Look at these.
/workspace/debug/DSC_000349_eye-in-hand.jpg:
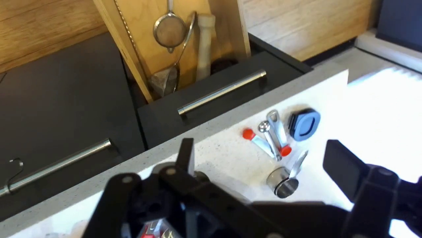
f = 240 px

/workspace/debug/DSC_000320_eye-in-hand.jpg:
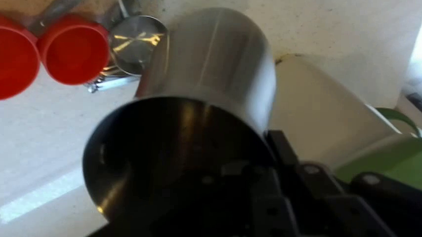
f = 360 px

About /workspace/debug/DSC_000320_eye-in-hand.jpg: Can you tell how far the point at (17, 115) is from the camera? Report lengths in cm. 39.5cm
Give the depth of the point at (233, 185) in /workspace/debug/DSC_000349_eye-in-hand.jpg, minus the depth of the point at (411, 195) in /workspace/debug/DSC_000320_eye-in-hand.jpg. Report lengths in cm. 34.0cm
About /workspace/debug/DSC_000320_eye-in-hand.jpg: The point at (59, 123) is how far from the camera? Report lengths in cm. 42.9cm
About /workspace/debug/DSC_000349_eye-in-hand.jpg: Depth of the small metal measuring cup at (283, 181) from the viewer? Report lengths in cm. 45.8cm
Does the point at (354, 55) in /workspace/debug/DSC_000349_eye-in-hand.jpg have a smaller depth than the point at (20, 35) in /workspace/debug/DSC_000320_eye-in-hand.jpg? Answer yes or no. no
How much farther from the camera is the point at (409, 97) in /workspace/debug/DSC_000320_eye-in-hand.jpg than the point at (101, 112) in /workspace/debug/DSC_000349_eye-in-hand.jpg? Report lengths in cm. 38.4cm
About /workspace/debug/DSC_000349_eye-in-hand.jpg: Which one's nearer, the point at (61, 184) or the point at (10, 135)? the point at (61, 184)
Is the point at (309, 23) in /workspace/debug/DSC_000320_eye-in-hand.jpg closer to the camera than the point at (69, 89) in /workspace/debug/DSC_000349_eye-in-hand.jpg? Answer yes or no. yes
